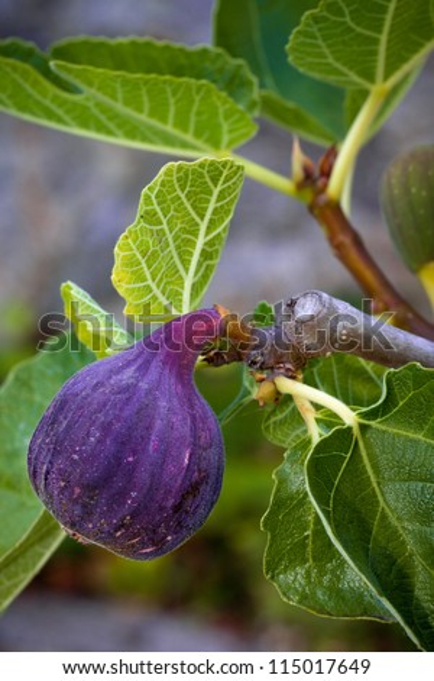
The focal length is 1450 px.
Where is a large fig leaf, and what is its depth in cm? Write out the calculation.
Location: (295, 509)
Opposite edges: (313, 610), (318, 361)
Size in the image = sqrt((318 - 313)**2 + (610 - 361)**2) = 249 px
Real size ~ 6.6 cm
Depth = focal length * real size / size in the image = 1450 * 6.6 / 249 = 38.4 cm
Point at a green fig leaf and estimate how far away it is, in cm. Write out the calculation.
Location: (177, 236)
Opposite edges: (136, 318), (216, 160)
Size in the image = sqrt((216 - 136)**2 + (318 - 160)**2) = 177 px
Real size ~ 4.6 cm
Depth = focal length * real size / size in the image = 1450 * 4.6 / 177 = 37.7 cm
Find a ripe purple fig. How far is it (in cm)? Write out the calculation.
Location: (133, 446)
Opposite edges: (96, 542), (183, 316)
Size in the image = sqrt((183 - 96)**2 + (542 - 316)**2) = 242 px
Real size ~ 5.9 cm
Depth = focal length * real size / size in the image = 1450 * 5.9 / 242 = 35.4 cm
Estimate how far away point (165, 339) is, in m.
0.368
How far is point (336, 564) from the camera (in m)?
0.383
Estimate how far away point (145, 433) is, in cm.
34.9
